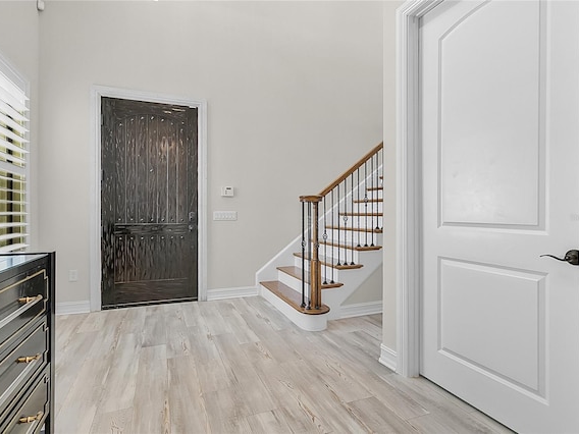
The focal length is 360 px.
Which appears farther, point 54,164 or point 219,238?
point 219,238

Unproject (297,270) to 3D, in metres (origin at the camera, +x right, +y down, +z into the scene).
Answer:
(0.09, 0.62, 4.16)

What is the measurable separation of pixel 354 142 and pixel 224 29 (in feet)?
7.09

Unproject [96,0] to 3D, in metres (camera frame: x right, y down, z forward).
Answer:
(-2.02, -2.27, 3.68)

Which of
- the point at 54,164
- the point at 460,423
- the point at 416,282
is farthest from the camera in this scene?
the point at 54,164

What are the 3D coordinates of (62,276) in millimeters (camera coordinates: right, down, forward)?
(-2319, 610, 3587)

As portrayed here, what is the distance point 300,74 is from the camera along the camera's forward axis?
4.60 meters

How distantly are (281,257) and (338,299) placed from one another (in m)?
1.17

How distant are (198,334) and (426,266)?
1.94 m

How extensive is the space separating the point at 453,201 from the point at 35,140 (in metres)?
3.67

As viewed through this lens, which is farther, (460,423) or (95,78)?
(95,78)

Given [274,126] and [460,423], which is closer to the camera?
[460,423]

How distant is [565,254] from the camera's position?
58.2 inches

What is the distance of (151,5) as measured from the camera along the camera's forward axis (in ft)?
12.8

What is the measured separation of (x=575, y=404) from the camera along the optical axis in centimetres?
146

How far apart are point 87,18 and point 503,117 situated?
398 centimetres

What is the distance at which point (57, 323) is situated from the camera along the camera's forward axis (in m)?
3.29

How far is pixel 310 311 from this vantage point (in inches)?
124

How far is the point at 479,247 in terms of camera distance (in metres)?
1.86

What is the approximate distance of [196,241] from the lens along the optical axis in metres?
4.09

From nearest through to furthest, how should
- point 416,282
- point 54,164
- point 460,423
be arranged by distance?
point 460,423
point 416,282
point 54,164

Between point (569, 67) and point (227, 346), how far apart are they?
2.61 meters

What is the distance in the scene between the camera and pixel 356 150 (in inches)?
194
